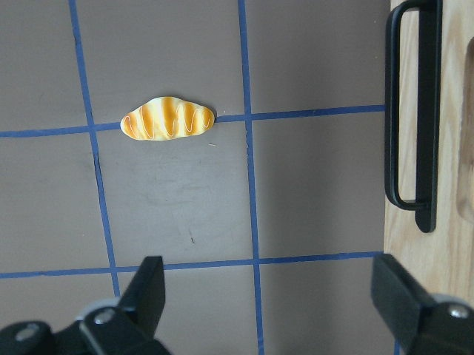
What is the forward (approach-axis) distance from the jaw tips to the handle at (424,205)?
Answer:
161 mm.
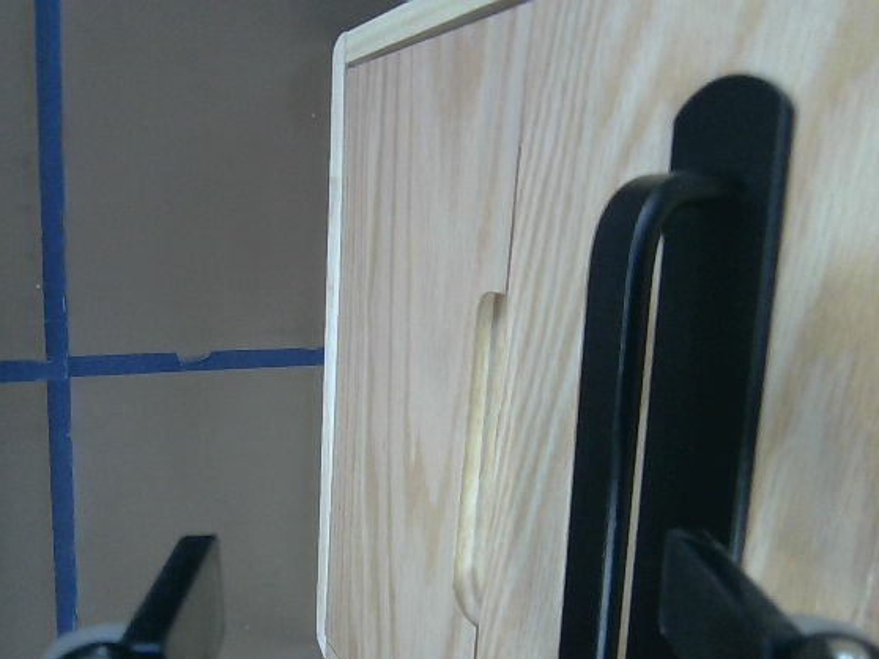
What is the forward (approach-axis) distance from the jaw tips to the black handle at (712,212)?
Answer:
21 mm.
